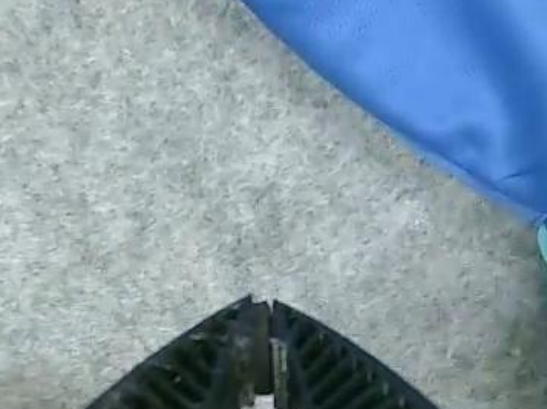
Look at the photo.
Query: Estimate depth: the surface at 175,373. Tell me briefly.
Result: Looks like 11.1 centimetres.
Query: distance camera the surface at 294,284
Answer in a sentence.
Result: Its depth is about 21.2 centimetres.
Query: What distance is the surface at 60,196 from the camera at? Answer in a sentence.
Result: That's 19.8 centimetres.
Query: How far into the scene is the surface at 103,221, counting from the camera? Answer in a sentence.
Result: I'd estimate 20.1 centimetres.
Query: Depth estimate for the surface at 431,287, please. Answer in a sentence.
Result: I'd say 21.5 centimetres.
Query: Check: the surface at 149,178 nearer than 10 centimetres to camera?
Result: No
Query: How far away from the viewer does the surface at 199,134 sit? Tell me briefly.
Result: About 19.5 centimetres from the camera.
